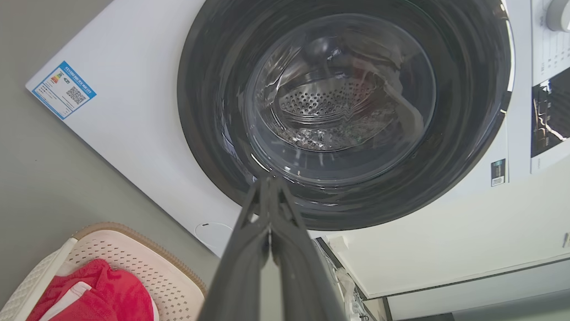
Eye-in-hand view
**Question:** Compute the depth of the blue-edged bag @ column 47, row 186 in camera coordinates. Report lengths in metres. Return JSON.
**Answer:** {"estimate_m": null}

**Question:** At what distance from the camera does the basket @ column 163, row 287 appear, in metres? Return JSON.
**Answer:** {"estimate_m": 0.440}

